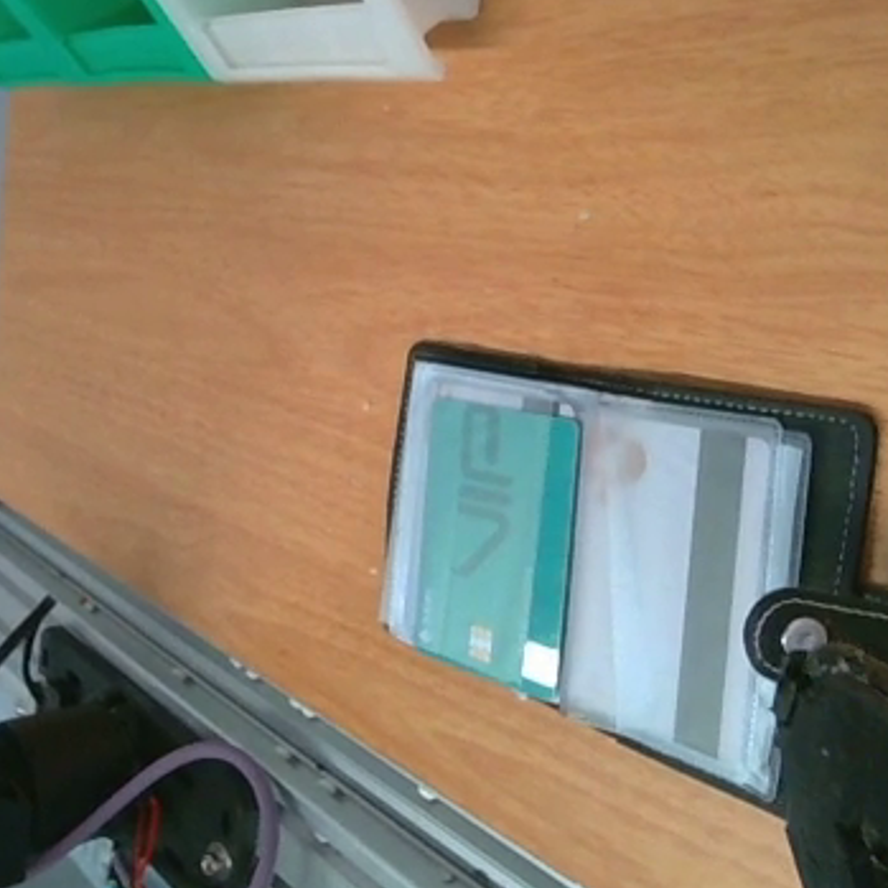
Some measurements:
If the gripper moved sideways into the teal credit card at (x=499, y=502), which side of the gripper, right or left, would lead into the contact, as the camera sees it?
right
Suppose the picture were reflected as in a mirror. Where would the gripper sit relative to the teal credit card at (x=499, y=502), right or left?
right
